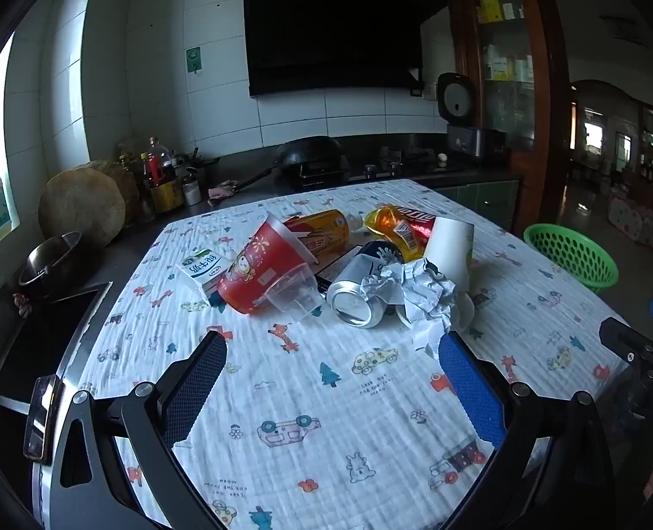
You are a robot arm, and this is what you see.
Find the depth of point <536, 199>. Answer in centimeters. 97.4 cm
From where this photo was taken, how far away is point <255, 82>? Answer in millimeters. 939 mm
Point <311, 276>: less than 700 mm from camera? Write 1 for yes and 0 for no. 1
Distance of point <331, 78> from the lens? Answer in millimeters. 1014 mm
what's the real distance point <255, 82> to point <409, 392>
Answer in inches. 48.8 in
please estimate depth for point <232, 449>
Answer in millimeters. 178 mm
